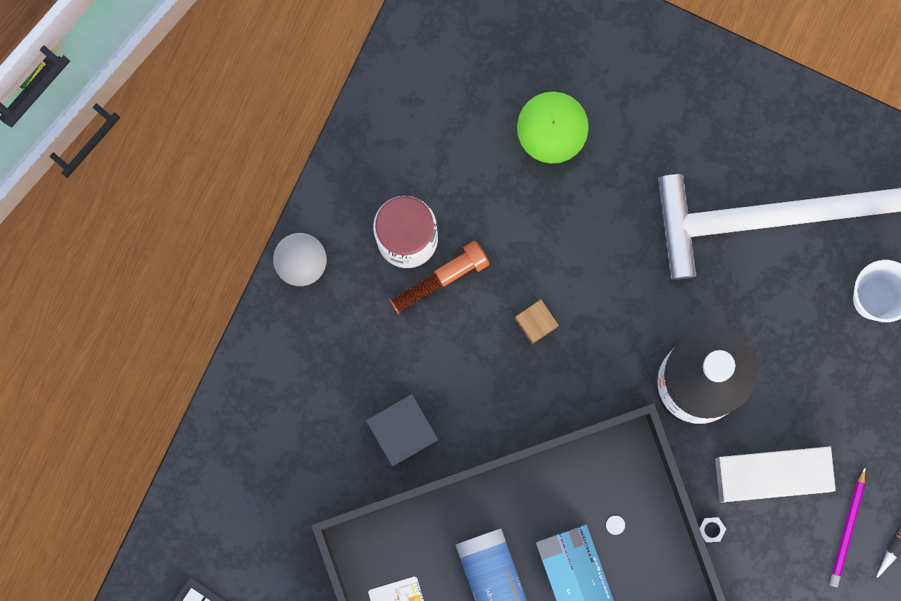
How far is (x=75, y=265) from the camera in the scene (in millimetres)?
4017

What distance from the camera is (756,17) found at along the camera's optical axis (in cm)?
403.7

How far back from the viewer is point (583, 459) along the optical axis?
10.562 ft

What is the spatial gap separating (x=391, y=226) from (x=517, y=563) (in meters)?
0.391

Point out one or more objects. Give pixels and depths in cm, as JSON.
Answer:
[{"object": "block", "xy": [536, 321], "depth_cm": 320.2}, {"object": "coin", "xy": [615, 525], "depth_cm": 321.1}]

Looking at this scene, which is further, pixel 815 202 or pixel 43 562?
pixel 43 562

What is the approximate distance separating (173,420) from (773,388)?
105.2 cm

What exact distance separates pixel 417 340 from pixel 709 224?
0.335m

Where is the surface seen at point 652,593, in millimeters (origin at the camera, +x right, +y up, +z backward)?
(215, -312, -3206)

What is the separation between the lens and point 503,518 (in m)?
3.215

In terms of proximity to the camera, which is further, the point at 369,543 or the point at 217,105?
the point at 217,105

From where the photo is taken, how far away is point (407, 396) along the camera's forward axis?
3.174 meters

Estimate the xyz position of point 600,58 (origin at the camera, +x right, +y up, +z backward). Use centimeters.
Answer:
(16.2, 26.2, -325.9)

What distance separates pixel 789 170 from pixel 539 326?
1.053 feet

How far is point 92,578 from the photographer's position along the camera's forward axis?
13.063ft

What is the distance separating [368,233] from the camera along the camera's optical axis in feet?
10.647

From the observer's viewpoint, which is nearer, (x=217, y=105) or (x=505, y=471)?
(x=505, y=471)

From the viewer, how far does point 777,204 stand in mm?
3224
